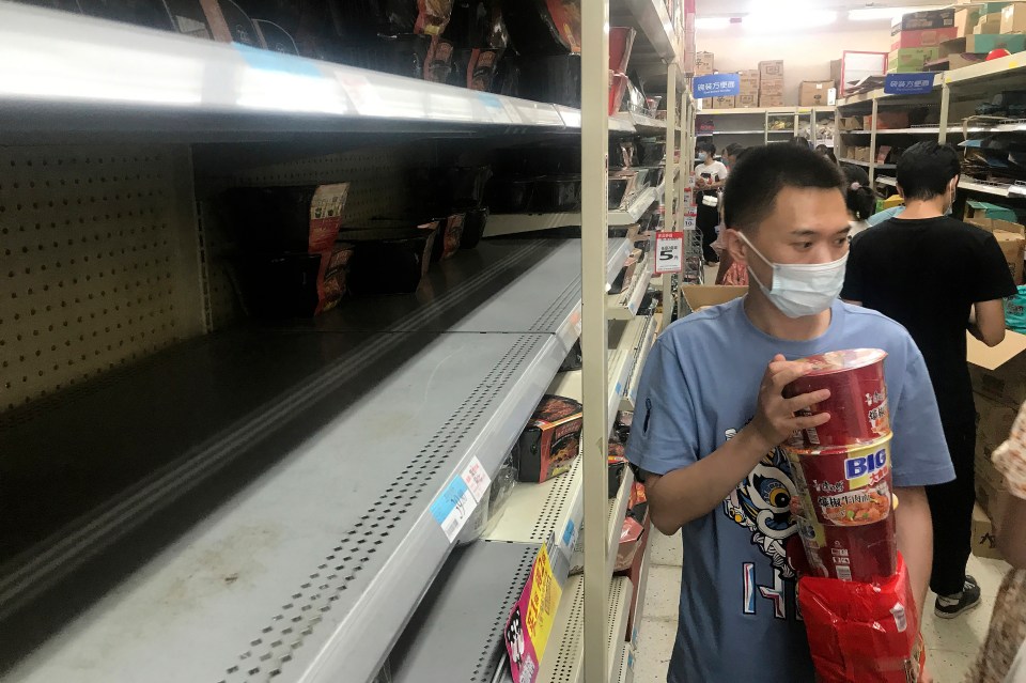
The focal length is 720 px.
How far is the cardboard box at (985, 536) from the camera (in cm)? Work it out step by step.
Endpoints: (977, 506), (986, 559)
Real span ≈ 24.1 cm
Apparent span = √((986 − 977)² + (559 − 506)²) = 54 px
Distance from the camera = focal length × real span ÷ apparent span = 720 × 24.1 ÷ 54 = 321.3 cm
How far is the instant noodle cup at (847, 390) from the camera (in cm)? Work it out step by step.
Endpoints: (784, 395), (887, 396)
Real span ≈ 14.5 cm
Apparent span = √((887 − 784)² + (396 − 395)²) = 103 px
Distance from the camera = focal length × real span ÷ apparent span = 720 × 14.5 ÷ 103 = 101.4 cm
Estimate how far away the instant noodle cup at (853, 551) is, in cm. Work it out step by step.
Endpoints: (800, 545), (897, 545)
Real span ≈ 14.5 cm
Apparent span = 897 − 800 = 97 px
Distance from the camera = focal length × real span ÷ apparent span = 720 × 14.5 ÷ 97 = 107.6 cm
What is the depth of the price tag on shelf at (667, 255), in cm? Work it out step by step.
Endpoints: (669, 231), (669, 273)
Real span ≈ 18.6 cm
Apparent span = 273 − 231 = 42 px
Distance from the camera = focal length × real span ÷ apparent span = 720 × 18.6 ÷ 42 = 318.9 cm
